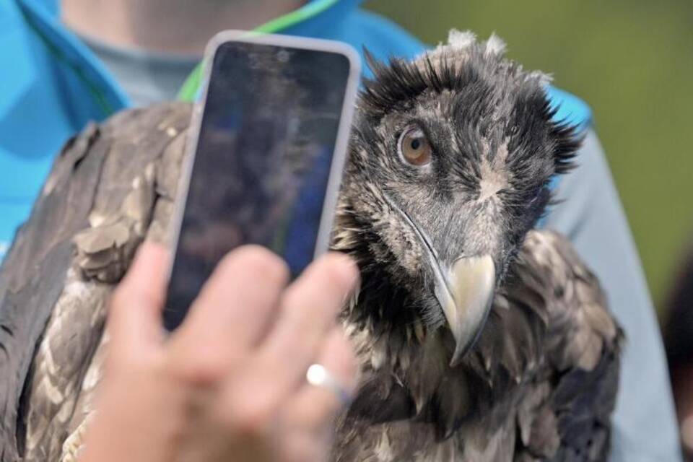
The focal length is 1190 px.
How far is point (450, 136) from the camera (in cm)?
68.3
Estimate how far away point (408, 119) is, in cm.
70.5
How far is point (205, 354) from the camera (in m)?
0.421
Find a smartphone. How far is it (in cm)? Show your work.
Position in the image: (261, 154)
Edge pixels: (170, 330), (309, 40)
Span in pixels = sqrt((309 - 170)^2 + (330 - 40)^2) = 322 px
Physical span ≈ 13.2 cm
Distance = focal length * physical span / span in pixels = 1190 * 13.2 / 322 = 48.8 cm
